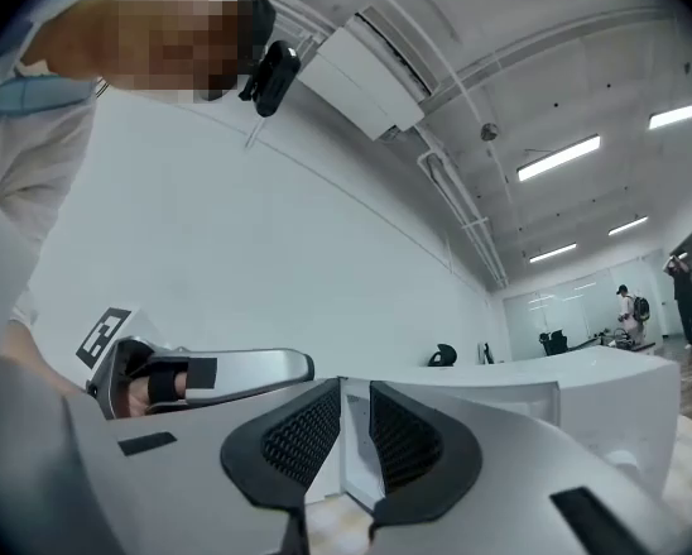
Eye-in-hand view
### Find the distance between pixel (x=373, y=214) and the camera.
1.49 metres

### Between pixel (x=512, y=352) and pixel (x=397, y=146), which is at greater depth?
pixel (x=512, y=352)

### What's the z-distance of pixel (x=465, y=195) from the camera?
2.03 metres

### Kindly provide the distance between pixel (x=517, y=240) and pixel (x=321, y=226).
5.45 metres

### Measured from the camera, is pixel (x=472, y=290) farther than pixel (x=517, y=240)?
no

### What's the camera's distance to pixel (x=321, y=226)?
1.06 metres

